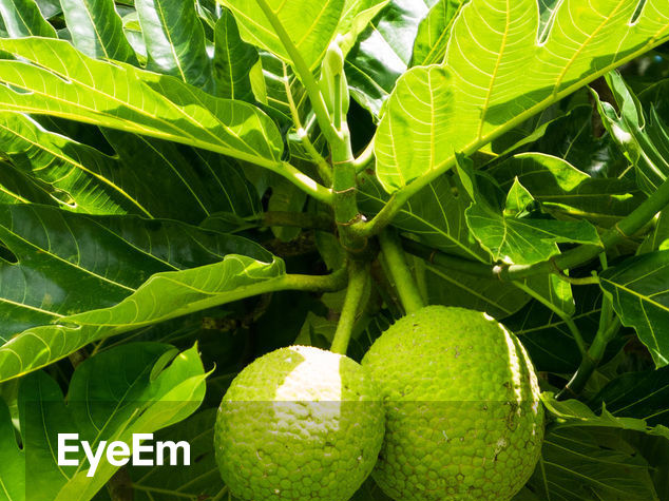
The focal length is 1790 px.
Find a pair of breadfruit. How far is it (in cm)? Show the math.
Pixel: (387, 420)
Endpoints: (214, 444), (539, 401)
Size in pixels = √((539 − 214)² + (444 − 401)²) = 328 px
Actual size ≈ 24.3 cm
Depth = focal length × actual size ÷ size in pixels = 1790 × 24.3 ÷ 328 = 132.6 cm
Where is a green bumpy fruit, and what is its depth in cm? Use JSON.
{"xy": [454, 412], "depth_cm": 131.9}
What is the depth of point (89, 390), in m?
1.353
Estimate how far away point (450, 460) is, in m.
1.331
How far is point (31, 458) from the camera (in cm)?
133.9
